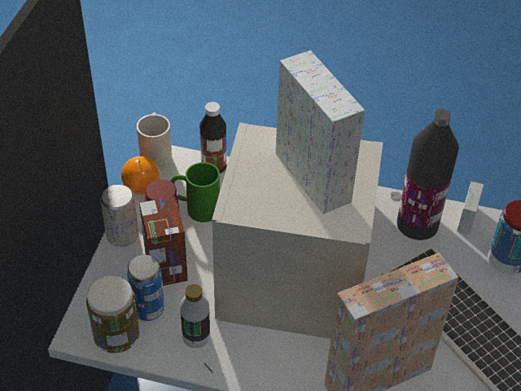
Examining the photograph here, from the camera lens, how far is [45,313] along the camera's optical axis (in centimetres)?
196.8

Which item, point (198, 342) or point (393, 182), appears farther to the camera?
point (393, 182)

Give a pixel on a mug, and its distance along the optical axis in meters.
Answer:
(200, 195), 1.826 meters

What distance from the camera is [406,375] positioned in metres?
1.627

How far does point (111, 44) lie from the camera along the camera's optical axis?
3603mm

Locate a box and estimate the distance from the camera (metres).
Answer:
[390,327], 1.465 metres

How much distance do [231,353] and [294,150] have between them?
1.343 ft

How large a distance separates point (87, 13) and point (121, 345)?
2369 mm

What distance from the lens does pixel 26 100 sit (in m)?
1.660

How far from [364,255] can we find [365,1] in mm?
2514

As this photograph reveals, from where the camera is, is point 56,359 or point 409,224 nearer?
point 409,224

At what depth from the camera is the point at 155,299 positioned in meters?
1.672

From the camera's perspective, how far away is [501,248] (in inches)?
69.68

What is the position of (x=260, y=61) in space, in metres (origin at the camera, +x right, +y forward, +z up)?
(0.002, 3.551, 0.526)

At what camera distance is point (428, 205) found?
178.9 cm

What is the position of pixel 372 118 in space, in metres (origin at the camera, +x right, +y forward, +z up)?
(0.414, 3.343, 0.285)

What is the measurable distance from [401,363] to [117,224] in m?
0.613

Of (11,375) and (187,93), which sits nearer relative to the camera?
(11,375)

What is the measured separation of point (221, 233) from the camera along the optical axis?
1530 mm
